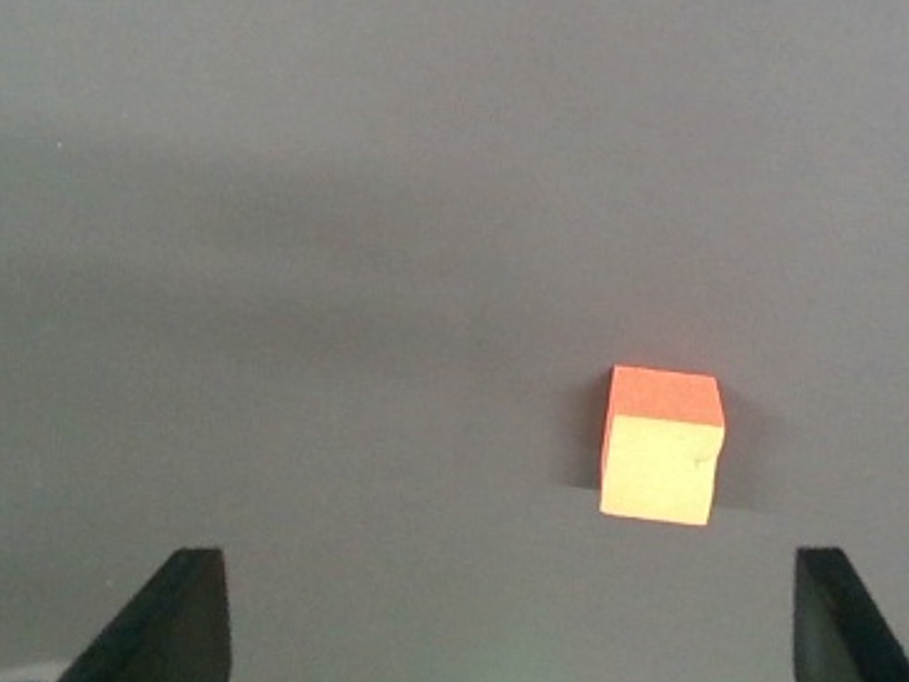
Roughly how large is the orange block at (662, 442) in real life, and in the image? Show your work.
Physical size ≈ 8.1 cm
Endpoints: (654, 518), (671, 374)
Size in pixels = √((671 − 654)² + (518 − 374)²) = 145 px
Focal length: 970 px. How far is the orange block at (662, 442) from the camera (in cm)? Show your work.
Distance from the camera = focal length × physical size / size in pixels = 970 × 8.1 / 145 = 54.2 cm
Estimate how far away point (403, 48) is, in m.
0.522
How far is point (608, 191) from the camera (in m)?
0.540
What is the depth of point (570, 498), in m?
0.600
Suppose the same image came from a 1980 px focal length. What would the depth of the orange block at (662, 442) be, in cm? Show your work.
Distance from the camera = focal length × physical size / size in pixels = 1980 × 8.1 / 145 = 110.6 cm
